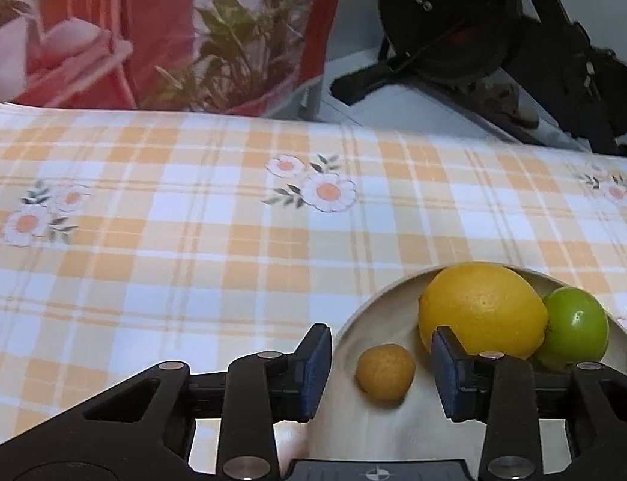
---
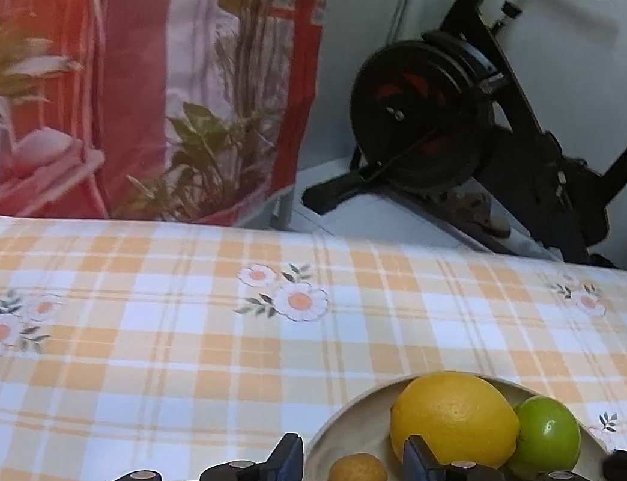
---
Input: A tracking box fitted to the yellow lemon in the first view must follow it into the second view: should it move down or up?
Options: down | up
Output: down
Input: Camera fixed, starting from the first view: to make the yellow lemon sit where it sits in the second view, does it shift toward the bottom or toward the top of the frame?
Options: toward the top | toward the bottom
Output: toward the bottom
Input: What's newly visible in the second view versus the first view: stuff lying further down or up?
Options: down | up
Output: up
